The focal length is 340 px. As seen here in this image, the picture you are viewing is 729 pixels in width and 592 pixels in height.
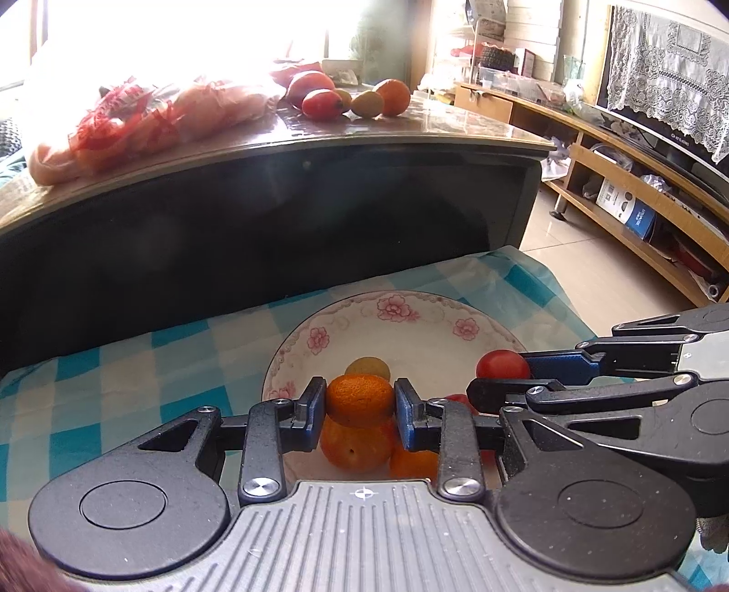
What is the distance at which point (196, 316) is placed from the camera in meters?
0.259

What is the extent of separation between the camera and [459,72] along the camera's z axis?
1.494m

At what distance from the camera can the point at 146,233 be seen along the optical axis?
0.195 m

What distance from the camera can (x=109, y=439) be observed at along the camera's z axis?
0.177 meters

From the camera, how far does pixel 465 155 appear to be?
0.820 feet

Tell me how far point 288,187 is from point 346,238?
0.228 feet

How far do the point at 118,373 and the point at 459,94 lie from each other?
5.711ft

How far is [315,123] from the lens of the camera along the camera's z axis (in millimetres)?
232

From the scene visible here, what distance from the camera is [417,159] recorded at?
0.238 metres

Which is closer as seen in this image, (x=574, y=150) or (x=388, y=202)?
(x=388, y=202)

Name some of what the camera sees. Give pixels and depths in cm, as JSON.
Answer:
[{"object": "mandarin", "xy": [360, 400], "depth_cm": 13.1}]

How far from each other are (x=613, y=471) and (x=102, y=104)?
29.6 cm

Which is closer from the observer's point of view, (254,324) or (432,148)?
(432,148)

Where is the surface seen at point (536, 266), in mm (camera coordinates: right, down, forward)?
(178, -41, 314)

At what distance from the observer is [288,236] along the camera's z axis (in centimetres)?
24.7

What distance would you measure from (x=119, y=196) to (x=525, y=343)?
0.317 metres

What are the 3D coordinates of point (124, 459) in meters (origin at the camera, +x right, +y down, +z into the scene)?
(-0.054, 0.035, 0.058)

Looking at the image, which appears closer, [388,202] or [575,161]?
[388,202]
